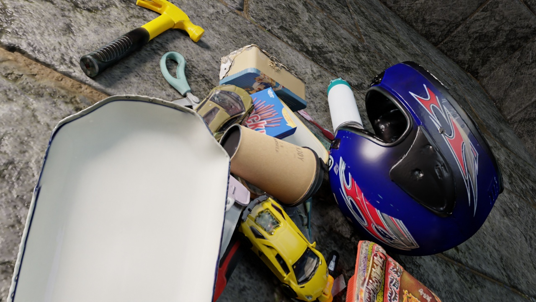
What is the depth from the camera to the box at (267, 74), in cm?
71.2
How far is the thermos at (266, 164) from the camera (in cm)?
53.6
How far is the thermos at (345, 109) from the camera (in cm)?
92.5
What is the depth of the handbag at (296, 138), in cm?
64.6
